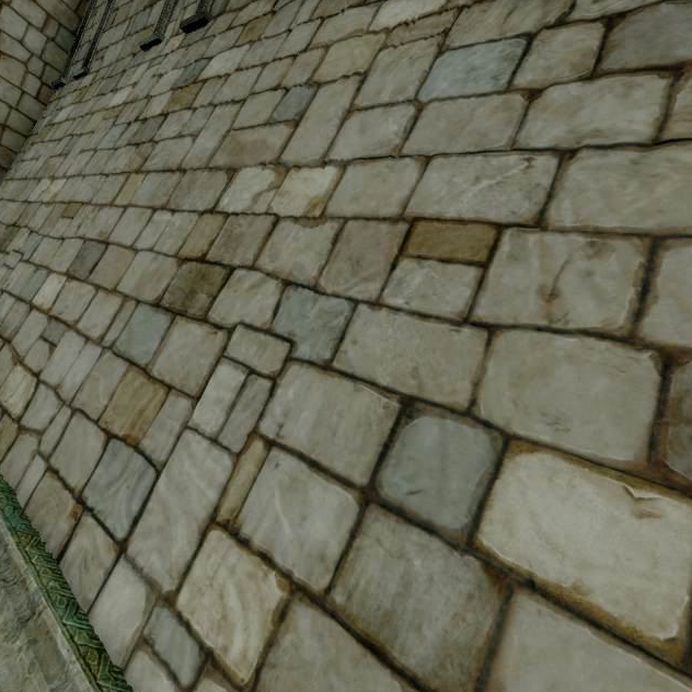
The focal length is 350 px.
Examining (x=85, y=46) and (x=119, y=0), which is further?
(x=85, y=46)

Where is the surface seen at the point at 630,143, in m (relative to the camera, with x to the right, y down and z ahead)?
(0.98, -0.69, 1.21)

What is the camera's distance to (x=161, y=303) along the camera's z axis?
2.13 metres

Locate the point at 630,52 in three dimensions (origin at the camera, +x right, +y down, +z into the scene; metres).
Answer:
(1.08, -1.12, 1.35)

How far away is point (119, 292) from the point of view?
2429 mm

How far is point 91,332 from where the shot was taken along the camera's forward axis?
2.41 m

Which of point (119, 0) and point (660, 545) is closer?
point (660, 545)

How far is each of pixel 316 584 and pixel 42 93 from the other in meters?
9.18

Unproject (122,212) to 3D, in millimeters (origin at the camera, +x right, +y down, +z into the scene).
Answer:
(-1870, -1107, 2925)

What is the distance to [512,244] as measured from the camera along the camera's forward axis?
49.9 inches

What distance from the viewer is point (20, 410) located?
2.42 m

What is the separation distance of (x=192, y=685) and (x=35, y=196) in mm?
5427

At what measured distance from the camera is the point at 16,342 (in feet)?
9.52

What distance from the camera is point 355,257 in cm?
158

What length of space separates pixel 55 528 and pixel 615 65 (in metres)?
3.27

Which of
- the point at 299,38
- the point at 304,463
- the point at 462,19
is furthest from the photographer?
the point at 299,38

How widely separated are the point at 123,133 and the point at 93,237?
1.51 meters

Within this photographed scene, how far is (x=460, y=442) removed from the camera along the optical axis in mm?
1091

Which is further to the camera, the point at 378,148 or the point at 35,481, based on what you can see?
the point at 35,481

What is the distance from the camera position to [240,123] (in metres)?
2.60

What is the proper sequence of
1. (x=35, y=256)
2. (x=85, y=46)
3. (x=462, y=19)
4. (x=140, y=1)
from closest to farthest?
(x=462, y=19) → (x=35, y=256) → (x=140, y=1) → (x=85, y=46)

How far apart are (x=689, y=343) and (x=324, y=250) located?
1.34m

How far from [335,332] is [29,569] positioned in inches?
71.0
